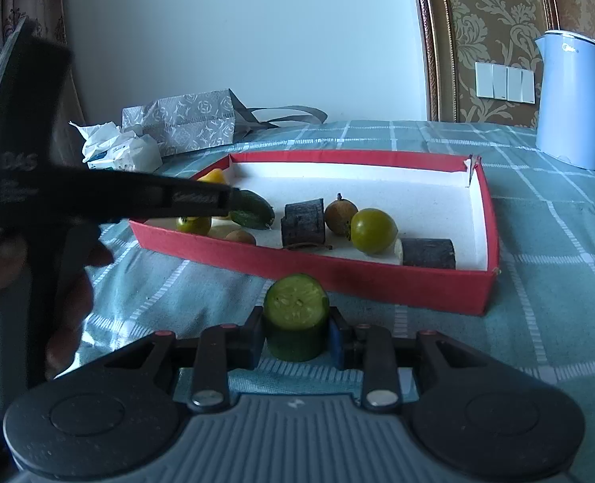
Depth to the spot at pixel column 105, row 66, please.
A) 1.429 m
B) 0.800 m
B) 0.800 m
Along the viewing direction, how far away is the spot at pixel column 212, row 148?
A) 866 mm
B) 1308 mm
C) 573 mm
C) 573 mm
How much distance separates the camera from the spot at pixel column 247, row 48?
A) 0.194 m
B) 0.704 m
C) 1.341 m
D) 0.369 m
B) 0.704 m
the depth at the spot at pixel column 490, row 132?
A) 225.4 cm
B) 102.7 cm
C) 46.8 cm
C) 46.8 cm
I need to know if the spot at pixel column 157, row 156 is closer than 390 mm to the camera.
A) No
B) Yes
A) No
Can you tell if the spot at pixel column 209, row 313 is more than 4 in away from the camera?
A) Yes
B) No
A) Yes
